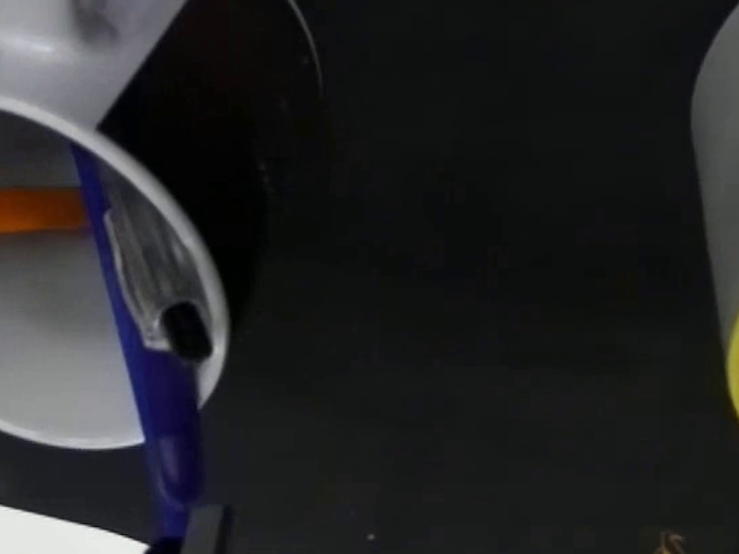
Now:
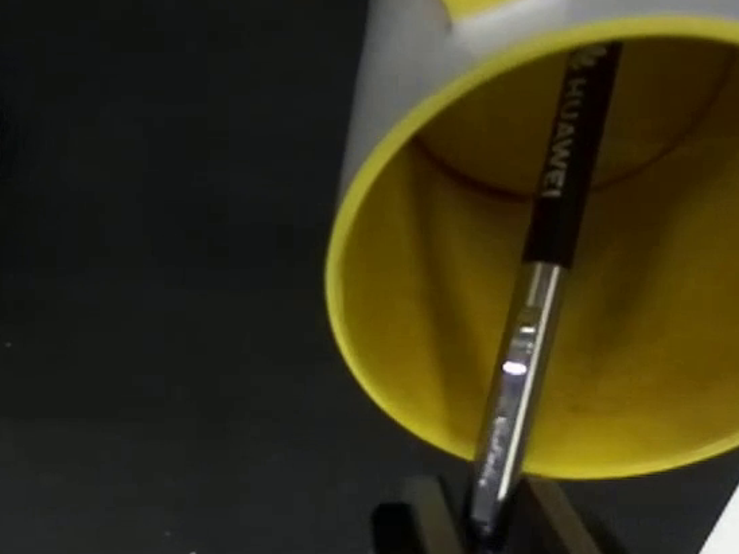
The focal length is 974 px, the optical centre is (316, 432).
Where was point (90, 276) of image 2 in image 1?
[360, 268]
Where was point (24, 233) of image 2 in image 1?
[311, 221]
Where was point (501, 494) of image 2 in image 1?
out of view
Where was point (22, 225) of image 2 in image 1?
[311, 214]
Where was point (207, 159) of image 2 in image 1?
[509, 173]
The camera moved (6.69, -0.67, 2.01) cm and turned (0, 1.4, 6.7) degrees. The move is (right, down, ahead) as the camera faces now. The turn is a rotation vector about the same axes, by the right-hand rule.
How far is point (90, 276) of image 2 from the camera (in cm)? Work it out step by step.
In image 1: (360, 268)
Lens distortion: small
Without the rotation = (360, 268) rotated by (0, -1.4, -6.7) degrees = (317, 265)
Disparity in x = 317 − 90 = 227 px
Pixels from centre = 317 − 316 = 1 px
Depth = (focal length × move right − pixels from centre × move ahead) ÷ disparity = (974 × 6.69 − 1 × 2.01) ÷ 227 = (6516.06 − 2.01) ÷ 227 = 6514.05 ÷ 227 = 28.7 cm
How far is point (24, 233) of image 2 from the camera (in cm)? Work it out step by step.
In image 1: (311, 221)
Lens distortion: small
Without the rotation = (311, 221) rotated by (0, -1.4, -6.7) degrees = (263, 224)
Disparity in x = 263 − 24 = 239 px
Pixels from centre = 263 − 316 = -53 px
Depth = (focal length × move right − pixels from centre × move ahead) ÷ disparity = (974 × 6.69 − (-53) × 2.01) ÷ 239 = (6516.06 − (-106.53)) ÷ 239 = 6622.59 ÷ 239 = 27.7 cm
